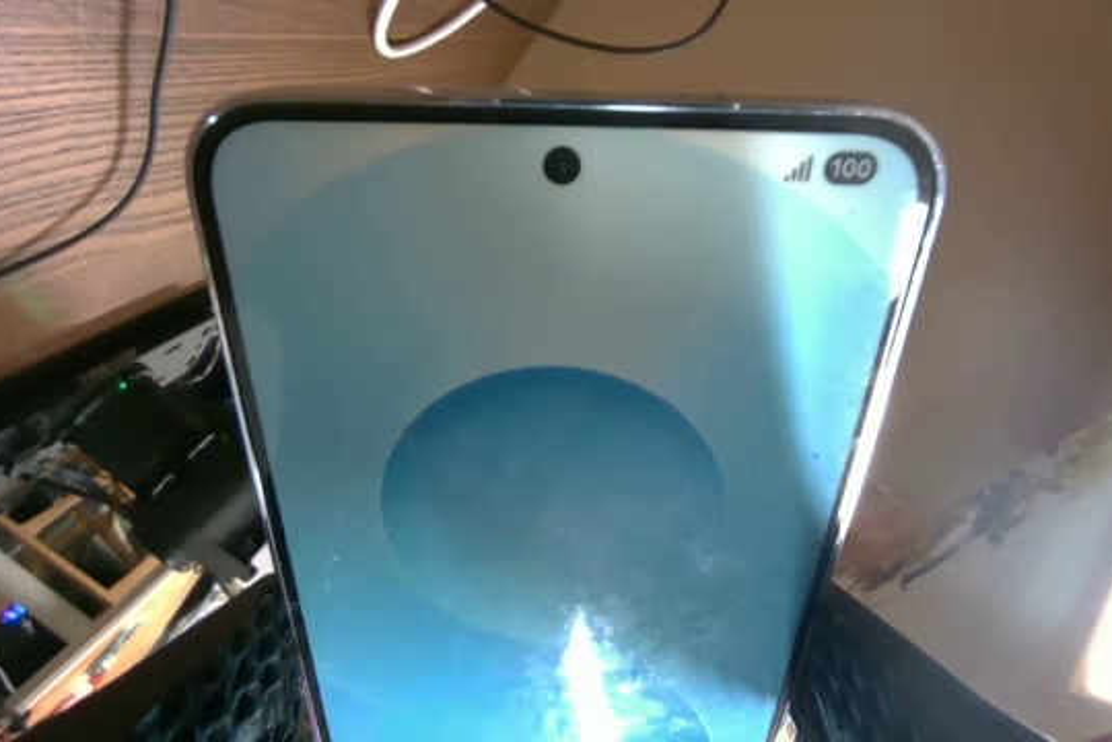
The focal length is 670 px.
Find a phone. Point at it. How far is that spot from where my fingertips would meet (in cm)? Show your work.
Where the fingertips would meet: pixel (542, 609), depth ≈ 9.5 cm
Phone: pixel (563, 299), depth ≈ 6.8 cm
Forward = object depth - fingertip depth = 6.8 - 9.5 = -2.7 cm
Right of the fingertips ≈ 0.2 cm
Down from the fingertips ≈ -4.1 cm
Straight-line distance = √(forward² + right² + down²) = √((-2.7)² + 0.2² + (-4.1)²) = 4.9 cm
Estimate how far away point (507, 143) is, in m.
0.06
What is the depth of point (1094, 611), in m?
1.57
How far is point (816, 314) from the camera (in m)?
0.07
